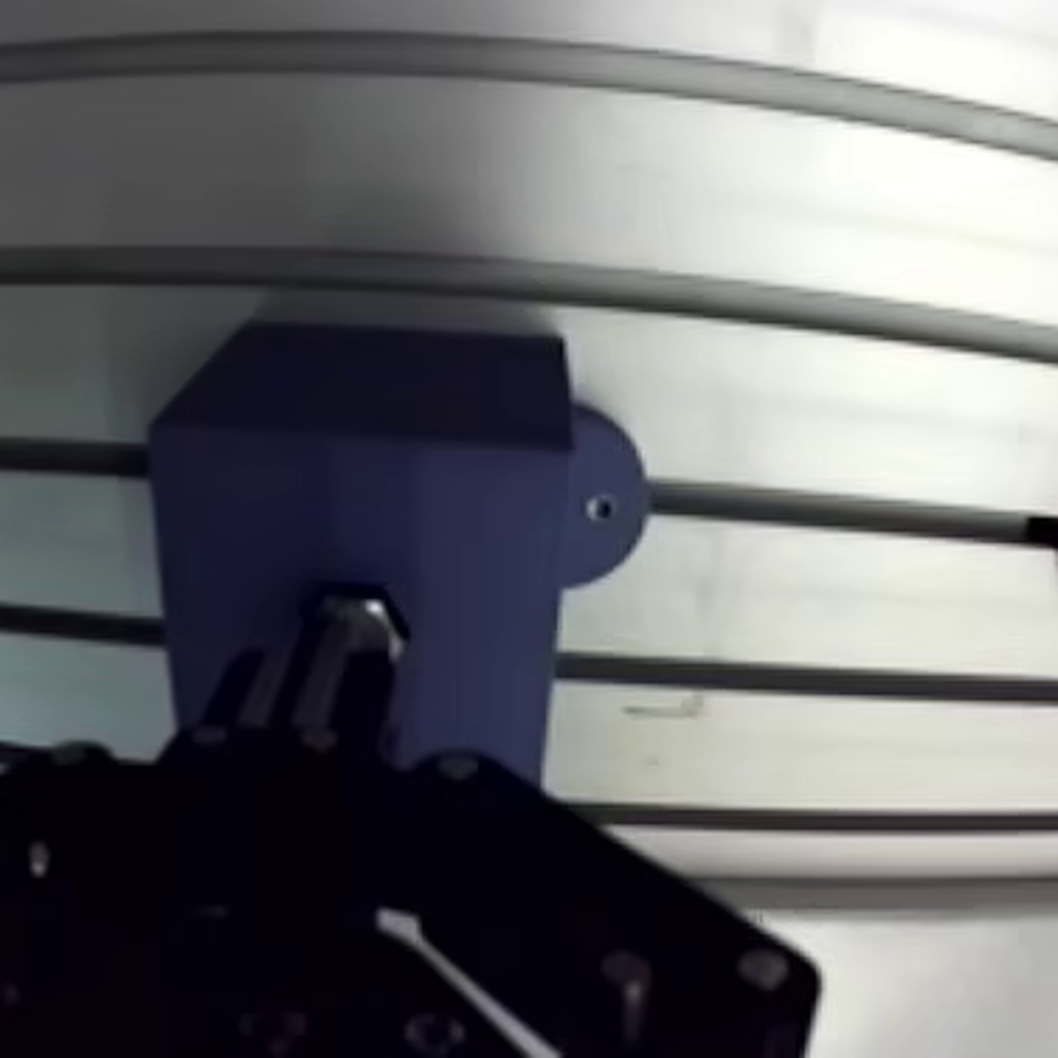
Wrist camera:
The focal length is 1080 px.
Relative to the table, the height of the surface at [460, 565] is 2.8in.
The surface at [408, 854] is 5.5in above the table.
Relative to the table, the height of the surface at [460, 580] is 2.8in.
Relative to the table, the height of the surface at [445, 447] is 2.7in.
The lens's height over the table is 9.3in.
